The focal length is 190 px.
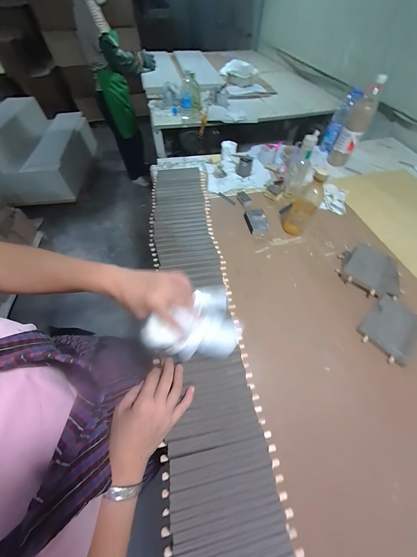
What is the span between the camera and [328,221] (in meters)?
0.720

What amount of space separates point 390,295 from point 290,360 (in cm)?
34.3

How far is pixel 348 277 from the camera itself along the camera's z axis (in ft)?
1.798

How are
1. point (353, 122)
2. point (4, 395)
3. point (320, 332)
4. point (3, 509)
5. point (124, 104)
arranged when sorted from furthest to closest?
point (124, 104), point (353, 122), point (320, 332), point (4, 395), point (3, 509)

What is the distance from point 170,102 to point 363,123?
3.801ft

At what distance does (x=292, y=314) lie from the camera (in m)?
0.540

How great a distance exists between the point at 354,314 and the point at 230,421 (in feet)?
1.444

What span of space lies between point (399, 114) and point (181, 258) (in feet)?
5.000

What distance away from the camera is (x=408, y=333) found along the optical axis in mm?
475

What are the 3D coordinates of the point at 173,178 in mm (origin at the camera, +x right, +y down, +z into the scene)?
(-127, -359, 671)

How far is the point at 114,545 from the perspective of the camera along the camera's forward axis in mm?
224

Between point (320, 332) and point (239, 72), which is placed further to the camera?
point (239, 72)

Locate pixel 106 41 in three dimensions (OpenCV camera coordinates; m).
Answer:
(-0.685, -1.593, 1.258)

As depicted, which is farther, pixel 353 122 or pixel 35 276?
pixel 353 122

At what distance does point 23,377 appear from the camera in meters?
0.188

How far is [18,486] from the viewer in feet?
0.467

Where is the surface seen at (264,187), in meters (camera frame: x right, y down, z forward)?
(0.247, -0.403, 0.829)

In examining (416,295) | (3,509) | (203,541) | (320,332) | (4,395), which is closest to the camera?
(3,509)

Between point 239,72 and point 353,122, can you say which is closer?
point 353,122

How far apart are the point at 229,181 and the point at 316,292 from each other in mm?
630

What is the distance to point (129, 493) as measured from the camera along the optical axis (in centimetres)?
24.3

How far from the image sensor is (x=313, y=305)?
53.6cm

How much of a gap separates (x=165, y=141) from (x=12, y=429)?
1.778 meters
